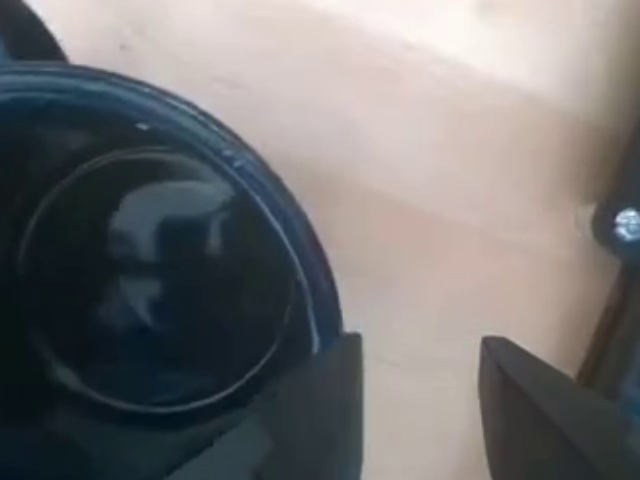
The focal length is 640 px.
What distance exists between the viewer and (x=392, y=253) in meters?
0.219

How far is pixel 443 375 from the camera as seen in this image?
225mm

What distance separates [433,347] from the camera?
0.224 metres

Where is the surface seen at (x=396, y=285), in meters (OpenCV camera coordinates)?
(0.027, 0.016, 0.220)

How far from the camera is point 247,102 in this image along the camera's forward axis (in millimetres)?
211

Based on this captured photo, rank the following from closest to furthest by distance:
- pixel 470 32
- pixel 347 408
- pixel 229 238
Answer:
pixel 347 408
pixel 229 238
pixel 470 32

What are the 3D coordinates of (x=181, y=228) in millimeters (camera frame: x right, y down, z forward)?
(-39, -3, 182)

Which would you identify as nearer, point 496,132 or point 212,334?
point 212,334

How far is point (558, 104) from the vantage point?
0.212 metres

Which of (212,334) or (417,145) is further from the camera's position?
(417,145)

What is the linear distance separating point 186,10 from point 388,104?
0.071 metres

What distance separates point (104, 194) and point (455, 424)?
0.144 metres

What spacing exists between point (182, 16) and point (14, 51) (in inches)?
3.35

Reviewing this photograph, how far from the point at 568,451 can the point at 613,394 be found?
0.157 m

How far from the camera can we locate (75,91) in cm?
11.2

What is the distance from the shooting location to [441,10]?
20.7 cm

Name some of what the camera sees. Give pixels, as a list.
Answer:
- black mug (38, 308)

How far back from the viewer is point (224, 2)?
0.206 m
